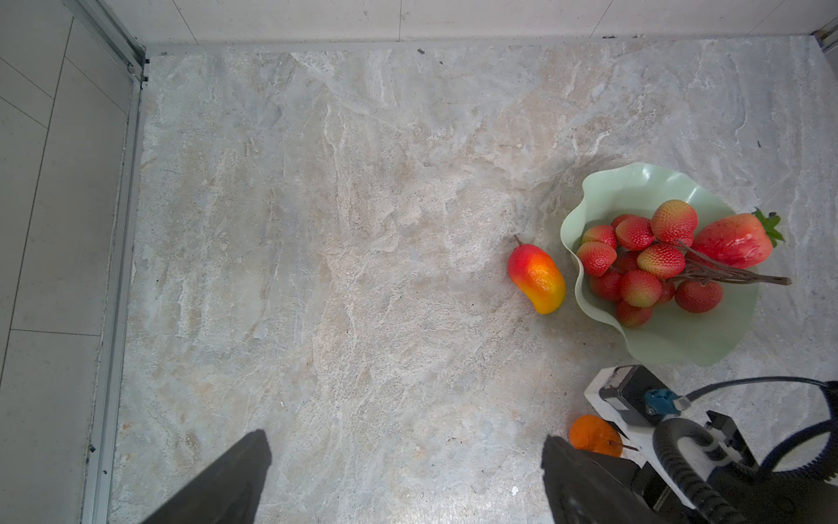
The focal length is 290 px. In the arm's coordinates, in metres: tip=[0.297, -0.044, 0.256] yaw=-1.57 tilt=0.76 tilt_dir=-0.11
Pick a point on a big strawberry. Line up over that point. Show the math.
Big strawberry: pixel (737, 241)
Where the gripper would land: (390, 379)
Offset right in the picture ≈ 0.389 m
Offset up in the picture ≈ 0.140 m
Picture right, in the arm's axes = (cos(yaw), sin(yaw)) = (cos(-1.57), sin(-1.57)) = (0.001, -1.000)
Picture up, in the arm's axes = (-sin(yaw), cos(yaw)) = (1.000, 0.001)
Move = offset right × picture right + offset up × picture up = 0.389 × (0.001, -1.000) + 0.140 × (1.000, 0.001) = (0.140, -0.389) m
New position = tip + move = (0.297, -0.044) + (0.140, -0.389) = (0.437, -0.433) m
Length of the move = √(0.140² + (-0.389)²) = 0.413 m
Already lined up (within 0.02 m)? 0.413 ≥ 0.02, so no
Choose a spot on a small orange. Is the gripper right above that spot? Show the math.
Small orange: pixel (592, 435)
Where the gripper would land: (390, 379)
Offset right in the picture ≈ 0.220 m
Offset up in the picture ≈ -0.055 m
Picture right, in the arm's axes = (cos(yaw), sin(yaw)) = (cos(-1.57), sin(-1.57)) = (0.001, -1.000)
Picture up, in the arm's axes = (-sin(yaw), cos(yaw)) = (1.000, 0.001)
Move = offset right × picture right + offset up × picture up = 0.220 × (0.001, -1.000) + (-0.055) × (1.000, 0.001) = (-0.055, -0.220) m
New position = tip + move = (0.297, -0.044) + (-0.055, -0.220) = (0.242, -0.264) m
Length of the move = √((-0.055)² + (-0.220)²) = 0.227 m
Lined up (within 0.02 m)? 0.227 ≥ 0.02, so no
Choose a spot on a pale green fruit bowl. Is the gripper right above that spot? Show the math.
Pale green fruit bowl: pixel (679, 337)
Where the gripper would land: (390, 379)
Offset right in the picture ≈ 0.353 m
Offset up in the picture ≈ 0.043 m
Picture right, in the arm's axes = (cos(yaw), sin(yaw)) = (cos(-1.57), sin(-1.57)) = (0.001, -1.000)
Picture up, in the arm's axes = (-sin(yaw), cos(yaw)) = (1.000, 0.001)
Move = offset right × picture right + offset up × picture up = 0.353 × (0.001, -1.000) + 0.043 × (1.000, 0.001) = (0.043, -0.353) m
New position = tip + move = (0.297, -0.044) + (0.043, -0.353) = (0.340, -0.397) m
Length of the move = √(0.043² + (-0.353)²) = 0.356 m
Lined up (within 0.02 m)? 0.356 ≥ 0.02, so no
